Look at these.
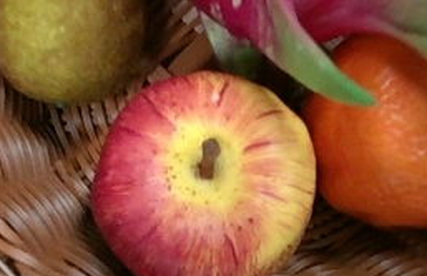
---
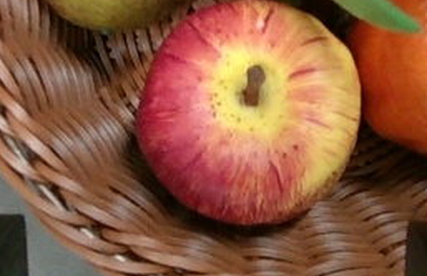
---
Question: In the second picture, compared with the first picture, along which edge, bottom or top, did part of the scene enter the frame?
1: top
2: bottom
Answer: 2: bottom

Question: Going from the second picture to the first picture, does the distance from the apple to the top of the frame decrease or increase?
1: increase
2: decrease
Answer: 1: increase

